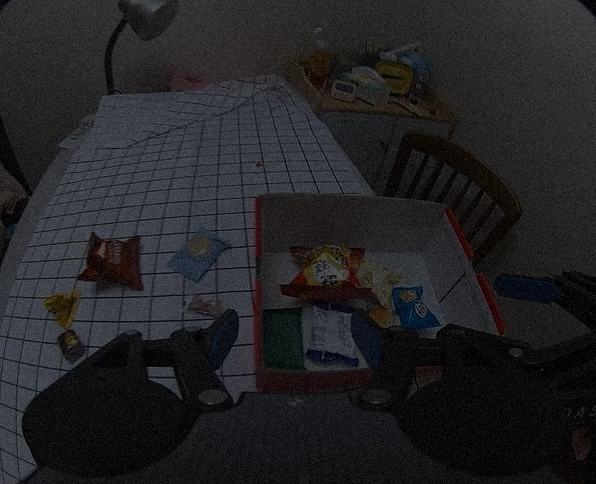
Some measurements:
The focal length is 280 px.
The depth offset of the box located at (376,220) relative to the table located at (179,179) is -5.1 in.
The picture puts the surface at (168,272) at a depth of 14.9 in.
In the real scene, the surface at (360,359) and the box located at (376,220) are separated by 7.6 in, point to point.
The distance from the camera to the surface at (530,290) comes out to 6.0 in.
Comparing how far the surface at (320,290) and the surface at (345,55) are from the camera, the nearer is the surface at (320,290).
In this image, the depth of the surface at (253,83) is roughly 31.1 in.
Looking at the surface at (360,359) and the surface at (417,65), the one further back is the surface at (417,65).
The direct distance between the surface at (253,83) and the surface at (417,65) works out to 25.7 in.
